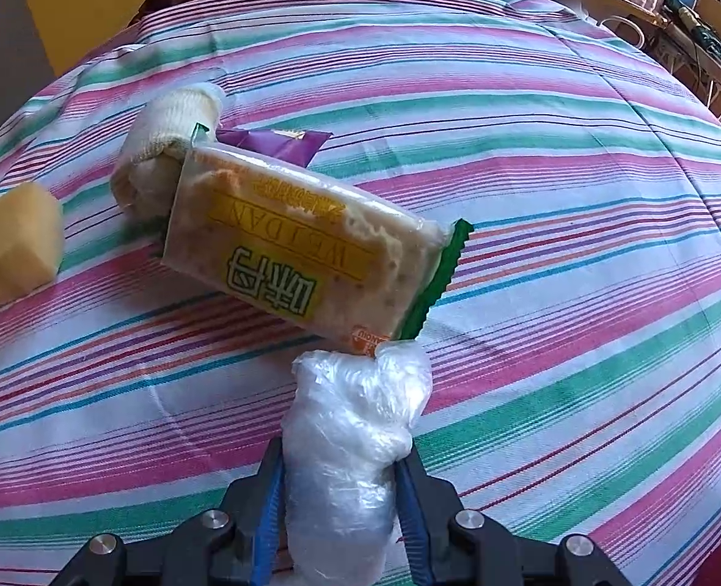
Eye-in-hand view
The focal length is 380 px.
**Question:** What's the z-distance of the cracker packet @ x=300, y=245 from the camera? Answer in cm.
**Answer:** Approx. 12.0 cm

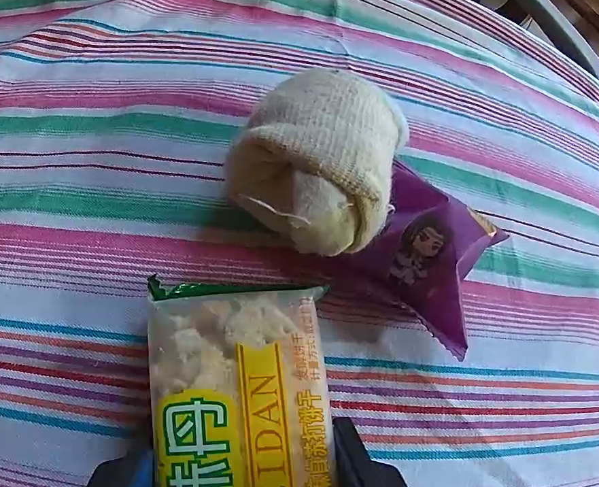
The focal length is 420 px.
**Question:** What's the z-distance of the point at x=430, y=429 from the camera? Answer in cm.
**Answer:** Approx. 12.8 cm

